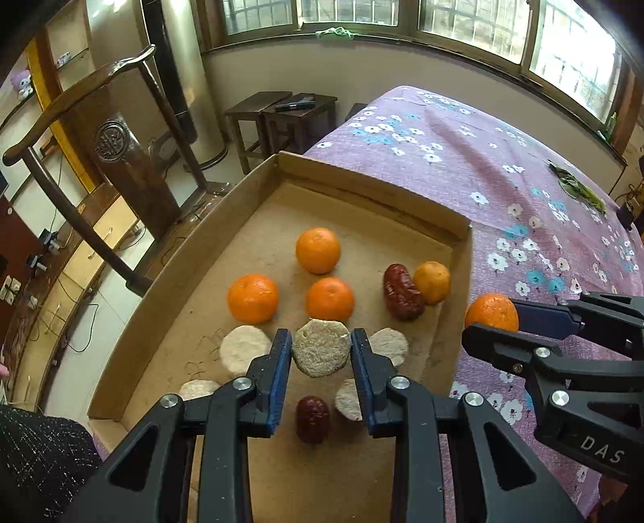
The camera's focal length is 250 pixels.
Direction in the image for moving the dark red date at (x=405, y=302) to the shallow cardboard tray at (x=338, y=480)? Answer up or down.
Down
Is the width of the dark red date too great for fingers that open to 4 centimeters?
Nope
